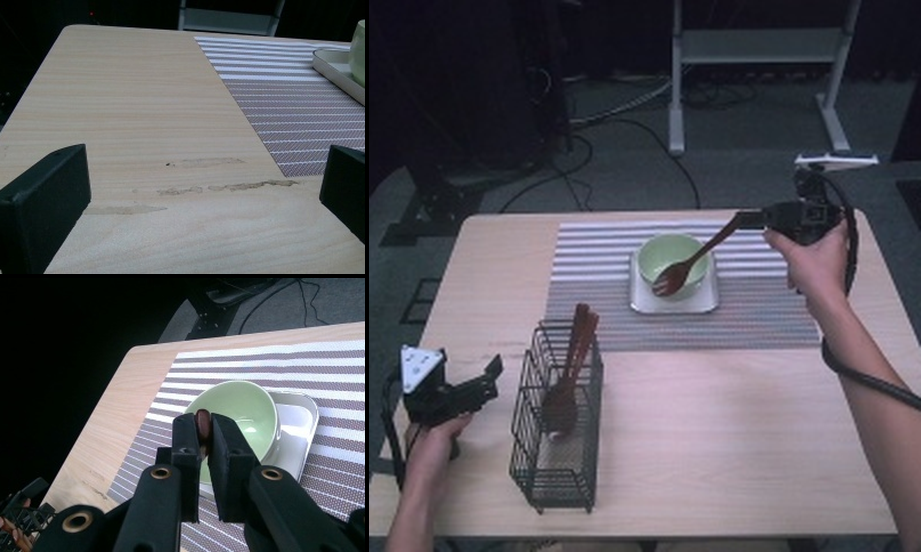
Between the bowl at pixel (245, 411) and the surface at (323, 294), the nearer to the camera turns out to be the bowl at pixel (245, 411).
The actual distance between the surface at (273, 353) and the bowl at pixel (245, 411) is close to 11.7 centimeters.
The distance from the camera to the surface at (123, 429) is 49.3 centimeters.
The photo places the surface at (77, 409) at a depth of 119.2 centimeters.
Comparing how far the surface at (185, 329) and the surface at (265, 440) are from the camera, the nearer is the surface at (265, 440).
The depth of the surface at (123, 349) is 134.2 centimeters.
